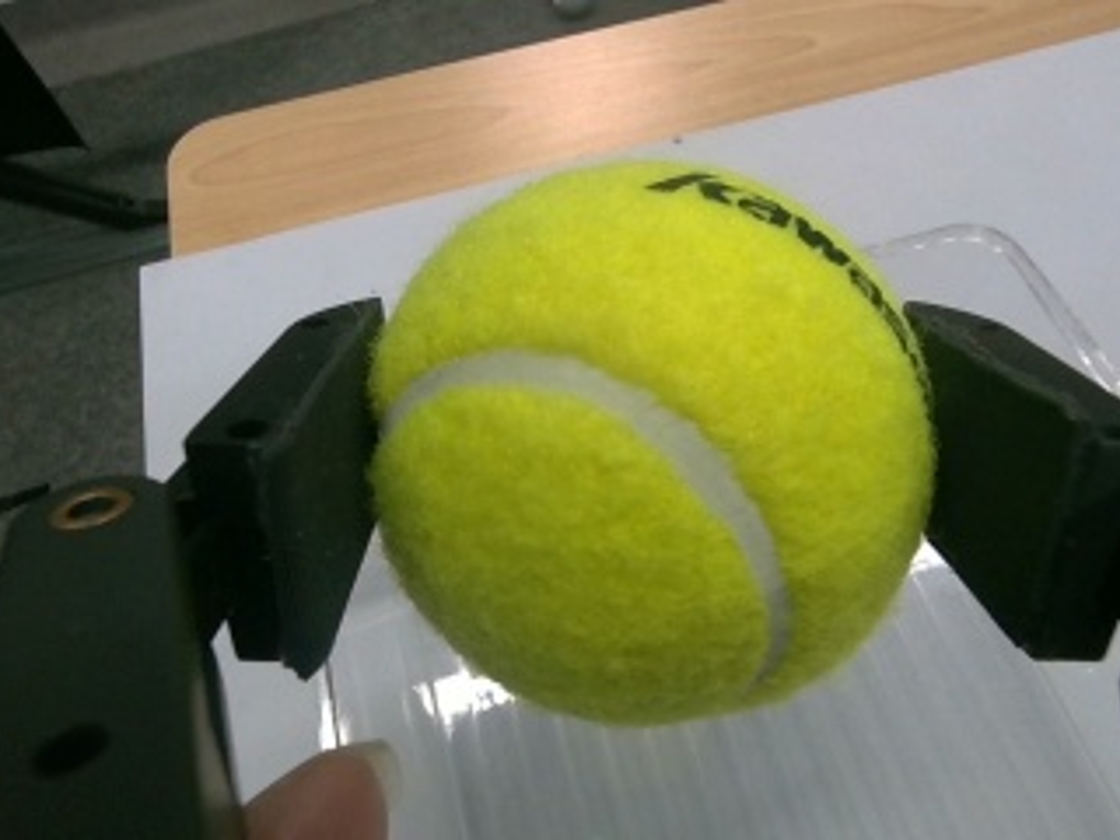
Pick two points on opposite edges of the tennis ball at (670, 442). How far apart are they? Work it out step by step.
True span: about 6.6 cm
Opposite edges: (379, 442), (929, 442)
Span in the image = 929 - 379 = 550 px
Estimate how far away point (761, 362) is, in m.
0.077
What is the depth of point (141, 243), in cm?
114.8
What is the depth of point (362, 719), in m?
0.188
